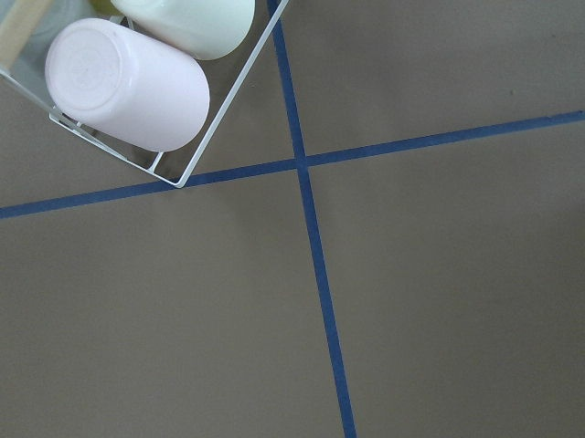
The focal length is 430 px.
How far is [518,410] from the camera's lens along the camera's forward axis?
0.372 meters

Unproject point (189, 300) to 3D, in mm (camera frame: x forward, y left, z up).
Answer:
(380, 92, -71)

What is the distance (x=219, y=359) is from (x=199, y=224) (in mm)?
122

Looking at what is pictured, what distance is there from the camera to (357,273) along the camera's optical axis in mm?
383

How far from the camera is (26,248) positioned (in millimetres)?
384

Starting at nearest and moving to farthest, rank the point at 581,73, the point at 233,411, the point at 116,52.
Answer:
the point at 116,52, the point at 233,411, the point at 581,73

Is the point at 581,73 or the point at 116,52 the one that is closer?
the point at 116,52

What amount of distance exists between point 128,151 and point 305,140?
0.537ft

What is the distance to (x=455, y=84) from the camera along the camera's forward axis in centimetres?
40.1

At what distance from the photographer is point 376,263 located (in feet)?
1.261

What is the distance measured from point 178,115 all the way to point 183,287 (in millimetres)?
168

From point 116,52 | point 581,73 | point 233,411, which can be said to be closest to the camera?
point 116,52

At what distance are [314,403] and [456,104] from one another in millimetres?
303

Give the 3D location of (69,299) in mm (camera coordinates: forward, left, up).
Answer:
(380, 200, -70)

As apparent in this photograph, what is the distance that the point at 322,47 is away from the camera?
40.4 centimetres

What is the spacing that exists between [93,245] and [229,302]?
0.440 feet

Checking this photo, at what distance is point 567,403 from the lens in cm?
37.2

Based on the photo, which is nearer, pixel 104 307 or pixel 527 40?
pixel 104 307

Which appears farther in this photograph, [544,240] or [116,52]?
[544,240]

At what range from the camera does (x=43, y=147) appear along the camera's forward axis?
394mm

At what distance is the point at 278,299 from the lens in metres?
0.381

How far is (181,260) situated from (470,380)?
27.8cm

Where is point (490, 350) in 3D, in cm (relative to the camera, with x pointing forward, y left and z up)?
(37.7, -17.5, -11.5)
